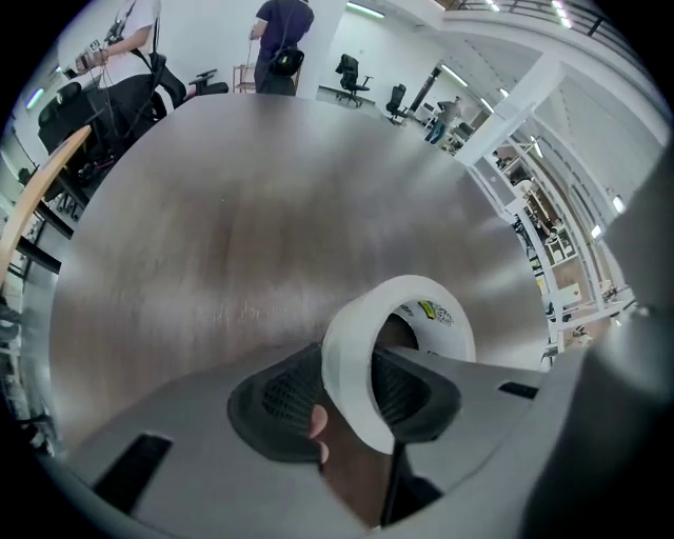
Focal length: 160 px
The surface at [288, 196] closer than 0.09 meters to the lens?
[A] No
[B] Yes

A

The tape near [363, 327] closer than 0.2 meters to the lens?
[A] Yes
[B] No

A

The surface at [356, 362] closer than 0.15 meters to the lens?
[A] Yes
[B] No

A

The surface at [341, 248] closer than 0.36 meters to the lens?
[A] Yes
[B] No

A

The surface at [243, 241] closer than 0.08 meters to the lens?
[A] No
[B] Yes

A

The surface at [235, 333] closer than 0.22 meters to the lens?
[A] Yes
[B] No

A

